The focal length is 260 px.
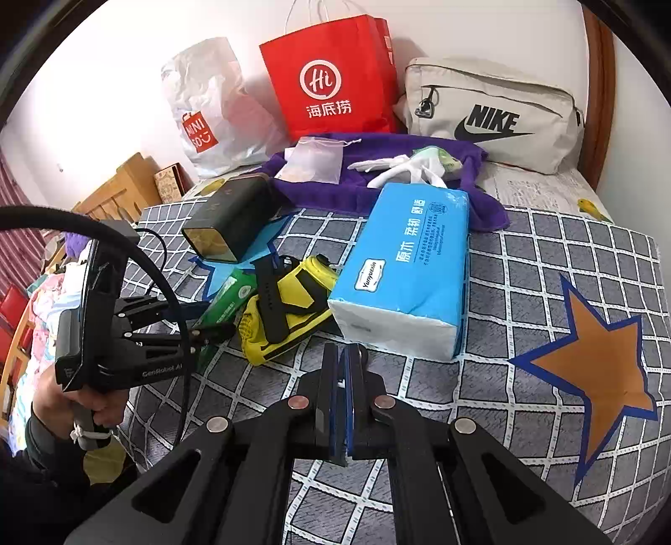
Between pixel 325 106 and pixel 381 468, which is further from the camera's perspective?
pixel 325 106

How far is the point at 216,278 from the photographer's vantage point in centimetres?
29.7

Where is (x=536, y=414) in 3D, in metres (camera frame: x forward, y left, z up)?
(0.124, -0.136, -0.090)

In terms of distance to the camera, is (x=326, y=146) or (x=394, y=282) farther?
(x=326, y=146)

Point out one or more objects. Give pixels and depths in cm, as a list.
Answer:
- red paper bag (336, 80): 36.0 cm
- white plastic bag (210, 113): 38.6 cm
- tissue pack (411, 268): 16.9 cm
- green packet (235, 294): 24.0 cm
- beige bag (495, 113): 29.8 cm

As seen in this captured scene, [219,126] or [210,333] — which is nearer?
[210,333]

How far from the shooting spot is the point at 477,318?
0.631 ft

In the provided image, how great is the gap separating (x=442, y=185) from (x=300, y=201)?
0.187m

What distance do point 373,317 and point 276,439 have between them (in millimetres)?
115

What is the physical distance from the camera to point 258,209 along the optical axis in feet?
1.061

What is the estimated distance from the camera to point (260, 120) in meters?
0.455

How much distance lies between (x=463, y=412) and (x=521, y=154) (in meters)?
0.424

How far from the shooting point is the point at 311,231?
310mm

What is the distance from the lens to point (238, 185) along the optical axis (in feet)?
1.044

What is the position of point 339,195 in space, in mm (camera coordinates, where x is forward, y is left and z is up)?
(306, 3, 110)

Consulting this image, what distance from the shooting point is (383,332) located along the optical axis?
0.581ft

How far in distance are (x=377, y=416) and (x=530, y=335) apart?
17.4 centimetres

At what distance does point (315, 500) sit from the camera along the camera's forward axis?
0.423 ft
